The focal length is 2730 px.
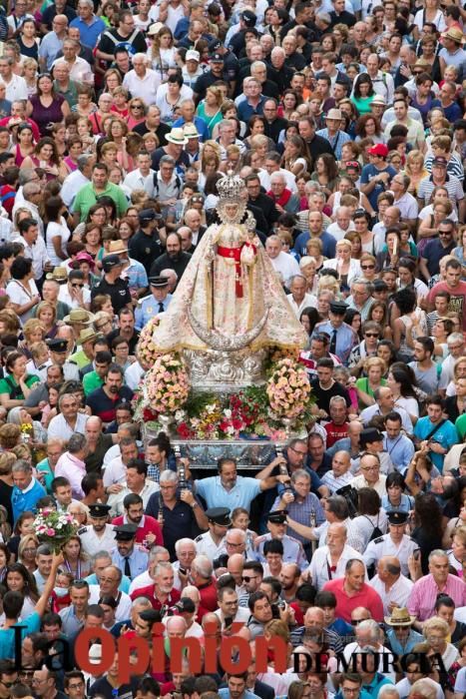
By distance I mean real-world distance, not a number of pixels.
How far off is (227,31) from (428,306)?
27.9 feet

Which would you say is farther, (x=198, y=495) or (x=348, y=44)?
(x=348, y=44)

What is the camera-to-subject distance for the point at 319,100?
36.2 meters

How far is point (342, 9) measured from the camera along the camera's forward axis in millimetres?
39031

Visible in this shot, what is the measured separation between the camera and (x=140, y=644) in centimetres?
2362

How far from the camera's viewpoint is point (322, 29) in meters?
38.9

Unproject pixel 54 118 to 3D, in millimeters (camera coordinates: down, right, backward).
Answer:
(-2996, -2317, -35406)

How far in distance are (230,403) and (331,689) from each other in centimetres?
541

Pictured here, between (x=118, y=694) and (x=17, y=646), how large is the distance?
3.37 ft

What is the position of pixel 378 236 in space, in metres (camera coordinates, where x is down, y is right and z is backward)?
(-1.36, 1.75, -32.84)

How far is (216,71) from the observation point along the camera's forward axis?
121ft

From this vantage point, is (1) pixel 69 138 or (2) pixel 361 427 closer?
(2) pixel 361 427

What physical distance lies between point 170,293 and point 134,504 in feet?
17.9

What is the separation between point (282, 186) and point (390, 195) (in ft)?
4.51

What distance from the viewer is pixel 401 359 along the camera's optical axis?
1200 inches

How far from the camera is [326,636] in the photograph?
2425cm

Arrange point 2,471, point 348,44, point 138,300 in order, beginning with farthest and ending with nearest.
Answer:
point 348,44, point 138,300, point 2,471

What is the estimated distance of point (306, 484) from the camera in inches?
1061

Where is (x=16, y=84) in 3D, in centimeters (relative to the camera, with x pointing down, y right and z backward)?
(-347, -284, -3575)

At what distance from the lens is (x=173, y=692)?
23.0 meters

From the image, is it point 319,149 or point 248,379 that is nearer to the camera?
point 248,379

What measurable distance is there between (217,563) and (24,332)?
17.0ft

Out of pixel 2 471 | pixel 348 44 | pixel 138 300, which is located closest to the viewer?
pixel 2 471
